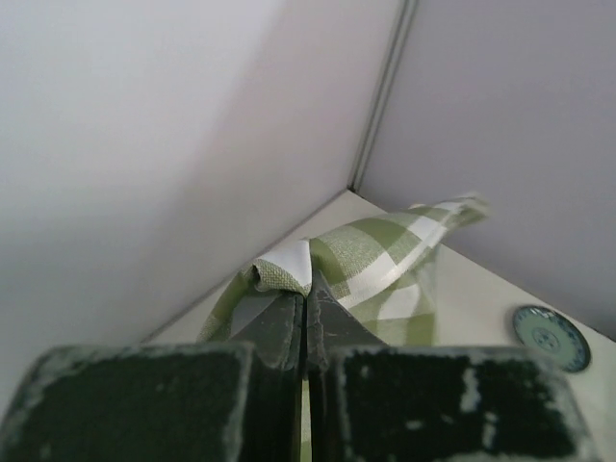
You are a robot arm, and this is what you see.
what is distance of point (526, 240) to the camera 32.8 inches
How far into the scene is point (496, 171), counting from the camera? 31.6 inches
Tell me the distance between the camera and point (367, 188). 40.4 inches
Could you work out the distance between point (367, 188) and point (526, 240)? 16.0 inches
Can you tell if point (591, 60) is more than 10 inches away from the camera? Answer yes or no. Yes
What's the distance from my viewpoint to point (92, 70)? 13.2 inches
Estimate the distance between the camera and point (564, 360). 27.8 inches
